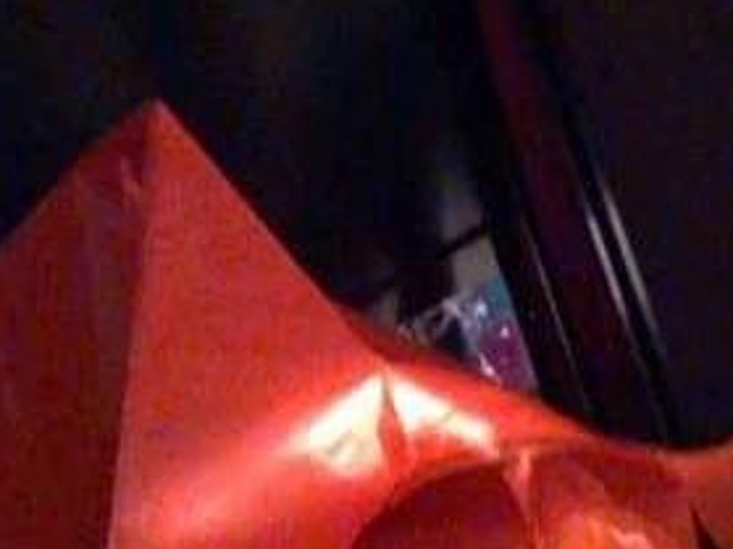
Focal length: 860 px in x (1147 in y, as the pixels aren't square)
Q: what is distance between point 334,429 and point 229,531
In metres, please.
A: 0.031 m
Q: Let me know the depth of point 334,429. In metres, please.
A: 0.207 m
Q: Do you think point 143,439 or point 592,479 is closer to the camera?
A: point 143,439
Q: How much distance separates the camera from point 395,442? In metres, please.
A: 0.213 m
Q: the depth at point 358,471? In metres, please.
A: 0.211 m
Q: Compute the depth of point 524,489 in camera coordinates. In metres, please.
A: 0.222 m
